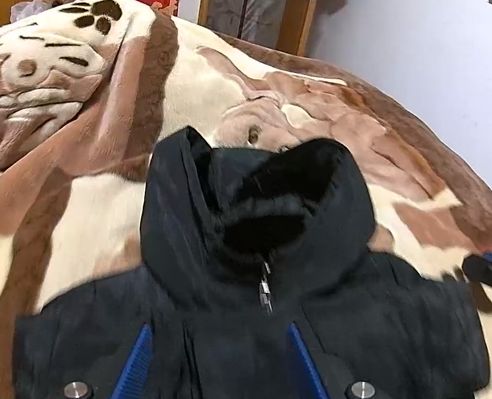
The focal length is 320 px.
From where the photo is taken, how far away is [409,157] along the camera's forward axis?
68.6 cm

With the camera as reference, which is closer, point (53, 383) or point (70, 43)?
point (53, 383)

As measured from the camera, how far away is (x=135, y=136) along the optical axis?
0.51 metres

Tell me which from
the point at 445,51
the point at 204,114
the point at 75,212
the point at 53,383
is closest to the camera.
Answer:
the point at 53,383

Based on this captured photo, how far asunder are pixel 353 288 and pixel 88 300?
0.889ft

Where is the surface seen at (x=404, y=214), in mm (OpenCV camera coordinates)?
(283, 19, 520)

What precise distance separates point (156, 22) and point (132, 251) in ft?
1.53

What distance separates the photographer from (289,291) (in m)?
0.32

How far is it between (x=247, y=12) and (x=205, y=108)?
2.60 metres

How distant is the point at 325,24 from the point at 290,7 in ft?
1.13

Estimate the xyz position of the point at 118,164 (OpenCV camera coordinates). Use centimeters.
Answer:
(-19.2, -5.7, 45.8)

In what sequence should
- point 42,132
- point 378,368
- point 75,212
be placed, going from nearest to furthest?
point 378,368, point 75,212, point 42,132

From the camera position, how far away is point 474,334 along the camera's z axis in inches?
11.74

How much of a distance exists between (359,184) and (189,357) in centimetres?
27.9

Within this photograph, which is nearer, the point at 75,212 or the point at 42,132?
the point at 75,212

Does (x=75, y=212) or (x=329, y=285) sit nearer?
(x=329, y=285)

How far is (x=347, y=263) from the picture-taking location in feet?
1.09

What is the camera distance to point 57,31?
1.390 ft

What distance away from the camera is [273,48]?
9.469 ft

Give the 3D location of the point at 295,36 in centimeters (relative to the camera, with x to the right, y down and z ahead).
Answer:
(40.5, -129.6, 226.6)

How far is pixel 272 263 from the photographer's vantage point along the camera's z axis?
0.32 m

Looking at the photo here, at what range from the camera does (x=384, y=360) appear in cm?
25.1

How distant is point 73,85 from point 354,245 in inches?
19.31
